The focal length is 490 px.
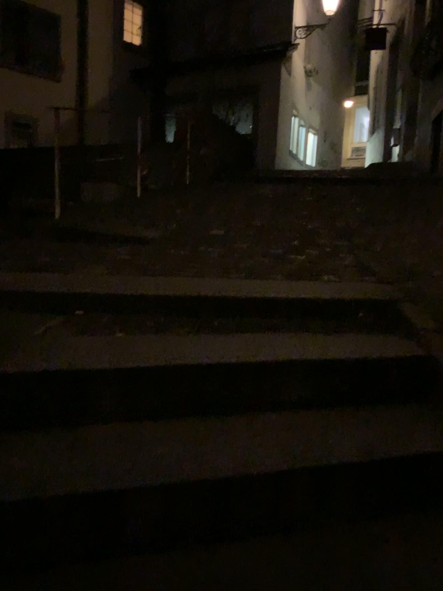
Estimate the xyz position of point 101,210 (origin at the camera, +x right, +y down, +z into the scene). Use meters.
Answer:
(-0.99, -0.66, 4.06)

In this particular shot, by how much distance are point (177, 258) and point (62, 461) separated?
5.28 feet

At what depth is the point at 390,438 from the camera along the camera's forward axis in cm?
140

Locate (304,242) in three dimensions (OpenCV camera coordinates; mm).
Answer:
(543, -301, 3152)

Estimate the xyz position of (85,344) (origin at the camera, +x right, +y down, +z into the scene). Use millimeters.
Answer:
(-433, 176, 1562)

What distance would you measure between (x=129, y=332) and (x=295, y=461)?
28.4 inches

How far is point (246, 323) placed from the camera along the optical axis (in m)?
1.86

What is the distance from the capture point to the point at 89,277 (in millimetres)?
2242

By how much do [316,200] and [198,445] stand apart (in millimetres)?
3709

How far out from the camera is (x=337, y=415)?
59.2 inches

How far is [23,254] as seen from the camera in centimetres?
261

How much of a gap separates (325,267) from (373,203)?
2159mm

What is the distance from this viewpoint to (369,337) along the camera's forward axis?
5.98ft

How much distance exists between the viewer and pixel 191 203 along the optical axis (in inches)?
174

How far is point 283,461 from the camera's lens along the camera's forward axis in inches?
50.2

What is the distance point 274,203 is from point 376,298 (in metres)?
2.48

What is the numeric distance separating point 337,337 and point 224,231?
5.73 ft

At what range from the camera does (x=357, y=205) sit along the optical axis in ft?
14.4
